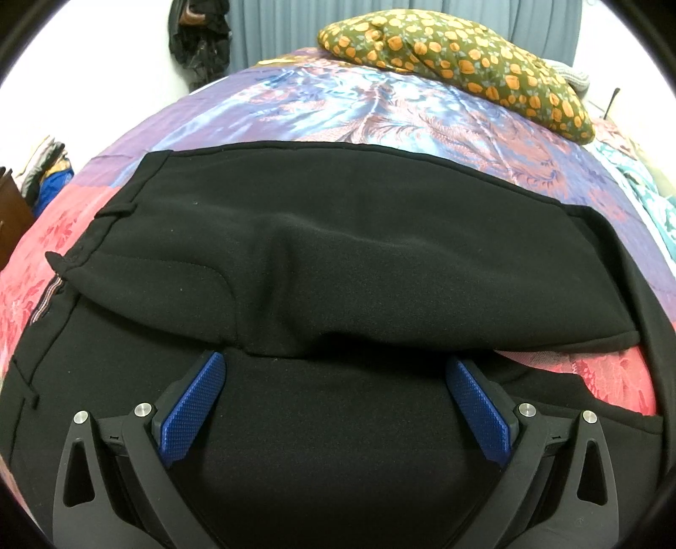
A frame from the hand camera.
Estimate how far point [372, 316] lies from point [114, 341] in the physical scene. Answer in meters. 0.128 meters.
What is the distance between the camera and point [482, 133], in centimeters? 31.0 centimeters.
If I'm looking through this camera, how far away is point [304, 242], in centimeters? 10.9 centimeters.
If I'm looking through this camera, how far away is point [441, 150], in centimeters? 24.3 centimeters.
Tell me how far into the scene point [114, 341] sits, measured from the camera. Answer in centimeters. 9.5 centimeters.
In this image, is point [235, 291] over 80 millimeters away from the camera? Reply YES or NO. YES.
